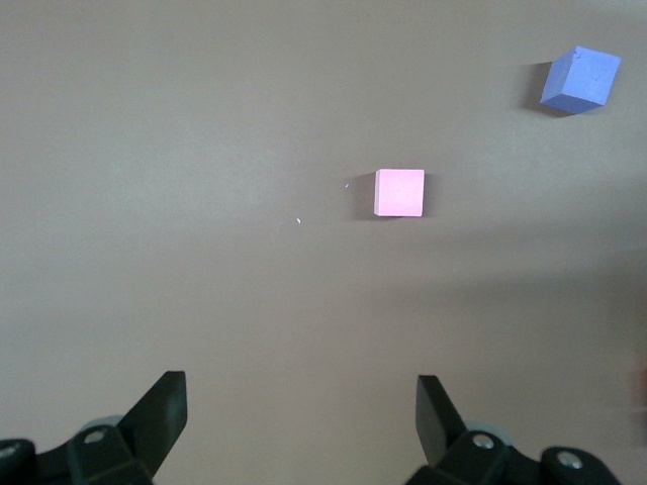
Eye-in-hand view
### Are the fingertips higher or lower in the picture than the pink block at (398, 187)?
Lower

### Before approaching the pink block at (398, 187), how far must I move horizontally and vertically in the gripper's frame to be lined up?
Right: 4in, up: 4in

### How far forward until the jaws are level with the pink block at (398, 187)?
About 15in

